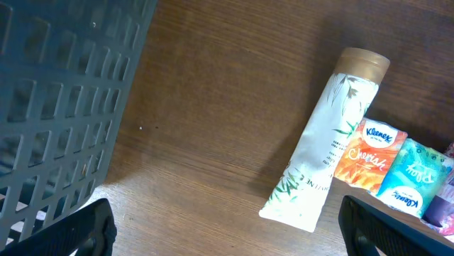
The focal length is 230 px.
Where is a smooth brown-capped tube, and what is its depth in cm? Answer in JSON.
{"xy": [362, 63], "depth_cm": 23.0}
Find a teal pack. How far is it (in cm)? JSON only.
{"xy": [421, 167], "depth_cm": 24.4}
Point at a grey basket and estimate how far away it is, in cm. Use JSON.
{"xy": [73, 40], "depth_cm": 16.3}
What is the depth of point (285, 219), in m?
0.270
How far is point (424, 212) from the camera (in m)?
0.245
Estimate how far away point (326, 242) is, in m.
0.291
